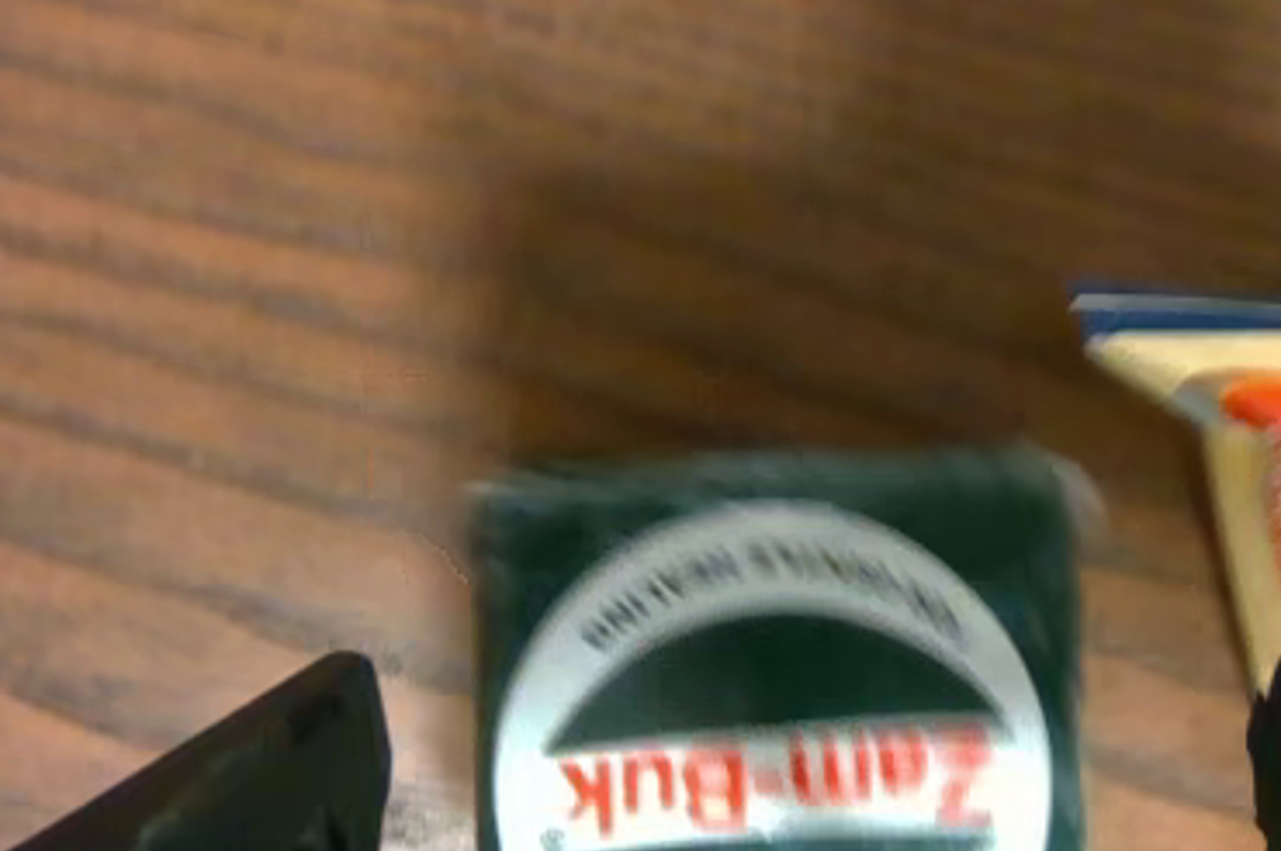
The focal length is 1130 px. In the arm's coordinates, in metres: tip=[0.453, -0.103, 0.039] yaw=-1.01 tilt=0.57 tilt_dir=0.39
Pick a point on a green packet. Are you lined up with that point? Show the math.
Green packet: at (784, 655)
Where the gripper would land: (780, 675)
Offset right in the picture ~ 0.000 m
Offset up in the picture ~ 0.002 m
Picture right, in the arm's axes = (cos(yaw), sin(yaw)) = (cos(-1.01), sin(-1.01)) = (0.532, -0.847)
Picture up, in the arm's axes = (-sin(yaw), cos(yaw)) = (0.847, 0.532)
Move = offset right * picture right + offset up * picture up = 0.000 * (0.532, -0.847) + 0.002 * (0.847, 0.532) = (0.002, 0.001) m
Target = tip + move = (0.453, -0.103) + (0.002, 0.001) = (0.455, -0.102) m
Length of the move = sqrt(0.002**2 + 0.001**2) = 0.002 m
Lined up (within 0.02 m)? 0.002 < 0.02, so yes
